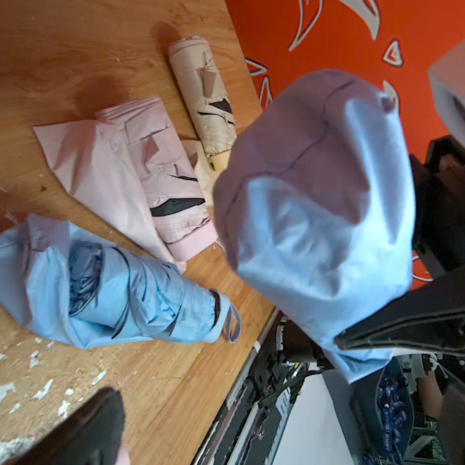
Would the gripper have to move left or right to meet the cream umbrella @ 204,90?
left
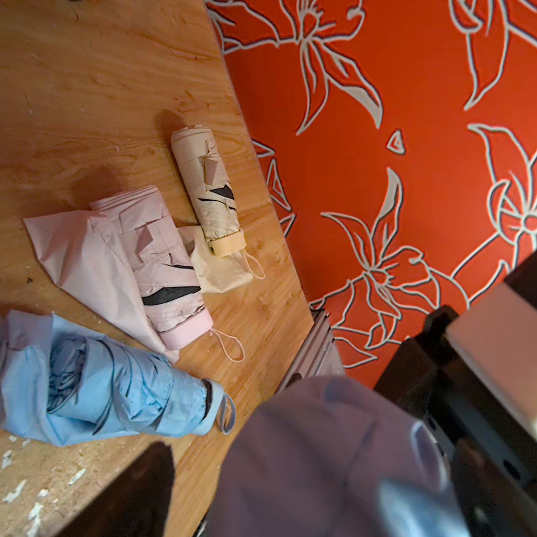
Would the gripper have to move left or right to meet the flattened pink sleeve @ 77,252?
left
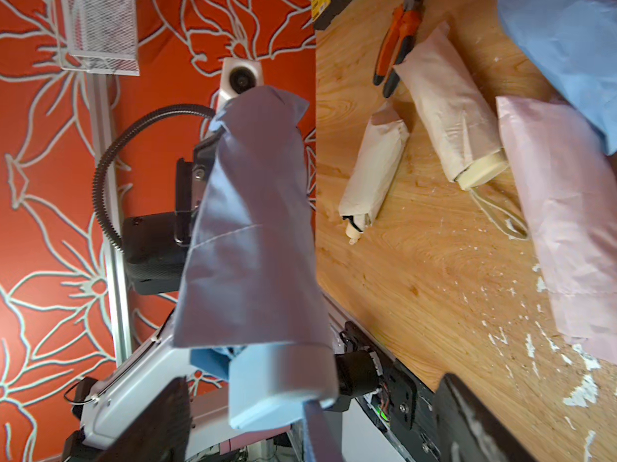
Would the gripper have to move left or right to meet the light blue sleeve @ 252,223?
left
